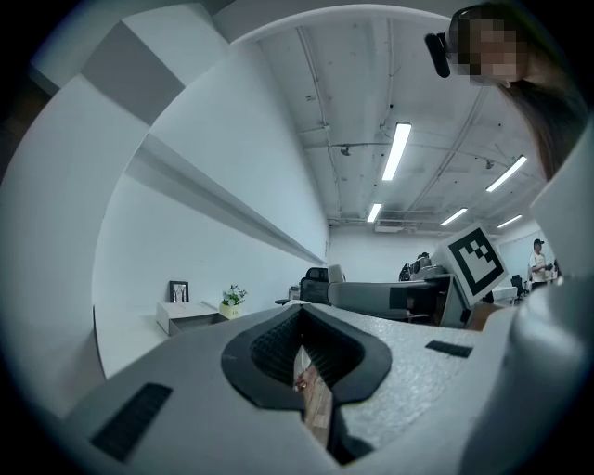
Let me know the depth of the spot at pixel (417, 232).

That's 392.7 centimetres.

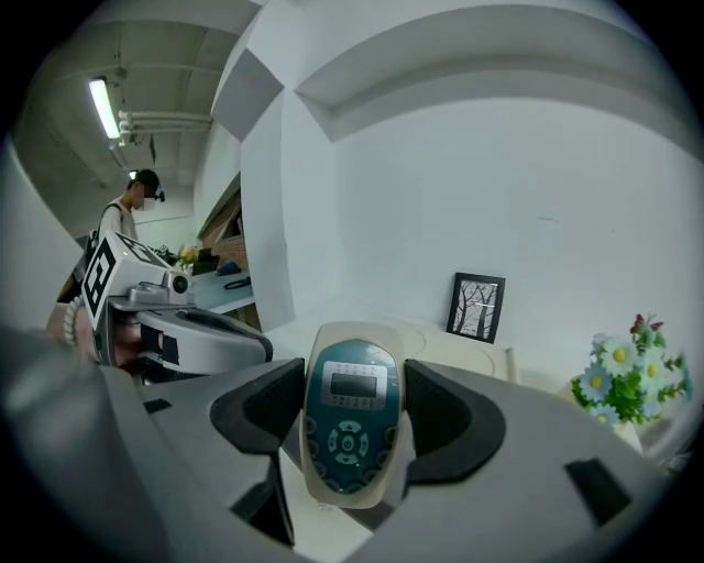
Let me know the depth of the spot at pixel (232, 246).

That's 150.1 centimetres.

